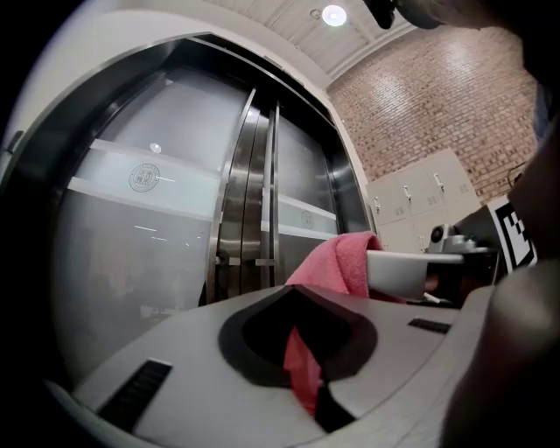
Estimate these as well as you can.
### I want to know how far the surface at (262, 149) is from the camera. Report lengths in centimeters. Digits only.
76.1

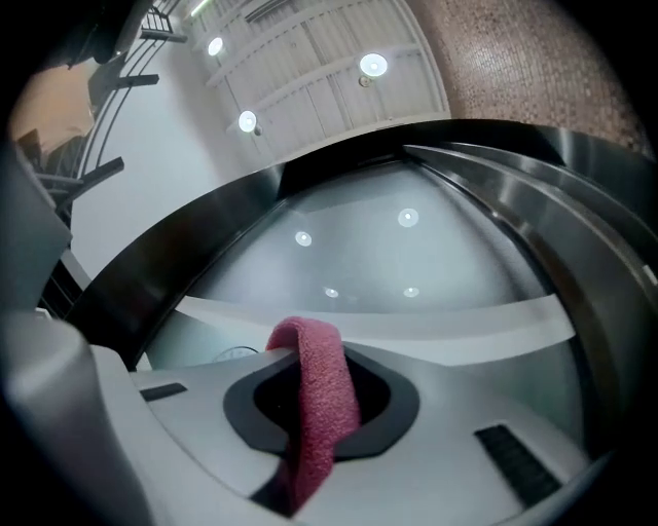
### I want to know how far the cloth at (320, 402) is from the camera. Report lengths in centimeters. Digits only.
5.8

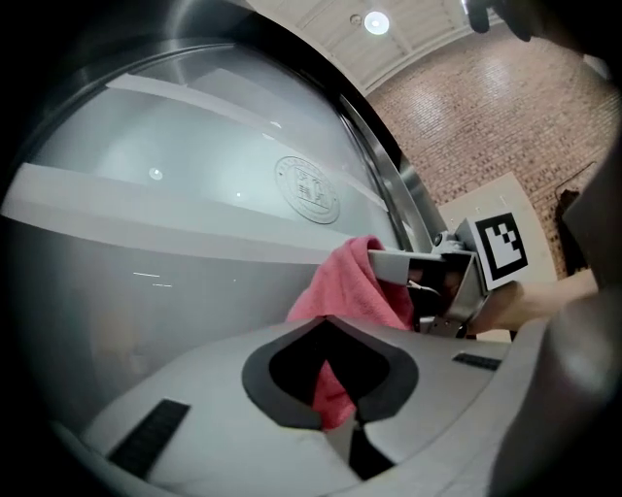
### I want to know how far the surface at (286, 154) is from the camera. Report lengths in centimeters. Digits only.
17.8

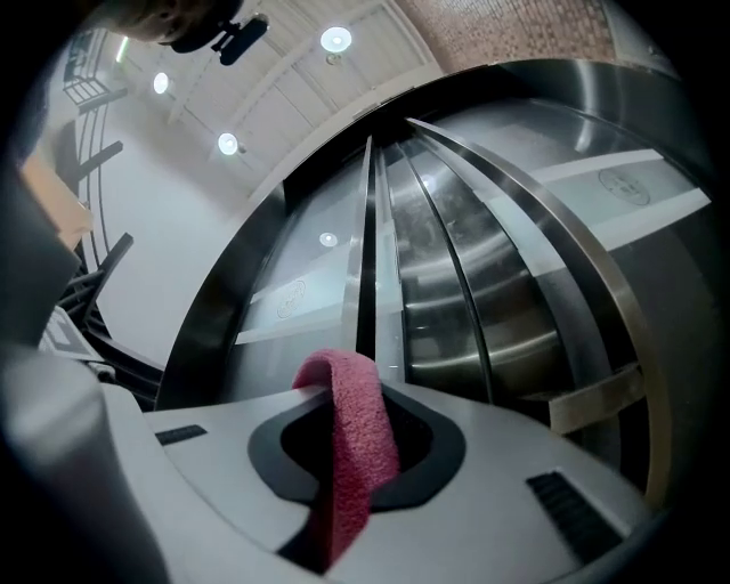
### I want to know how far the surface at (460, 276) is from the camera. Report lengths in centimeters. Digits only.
22.3

